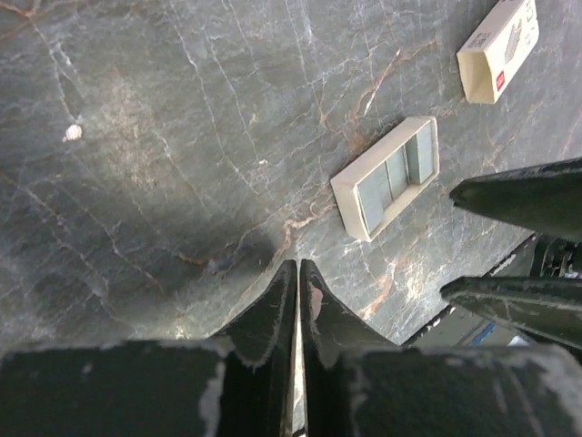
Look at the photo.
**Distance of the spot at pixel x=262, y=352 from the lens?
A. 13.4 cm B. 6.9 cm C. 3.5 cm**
B

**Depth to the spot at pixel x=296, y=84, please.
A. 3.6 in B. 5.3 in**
B

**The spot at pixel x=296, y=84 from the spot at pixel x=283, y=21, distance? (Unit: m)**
0.020 m

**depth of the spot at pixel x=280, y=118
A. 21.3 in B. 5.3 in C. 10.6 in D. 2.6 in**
B

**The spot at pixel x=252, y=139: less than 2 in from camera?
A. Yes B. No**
B

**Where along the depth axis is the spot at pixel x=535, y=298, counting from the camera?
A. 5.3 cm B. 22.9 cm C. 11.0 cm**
C

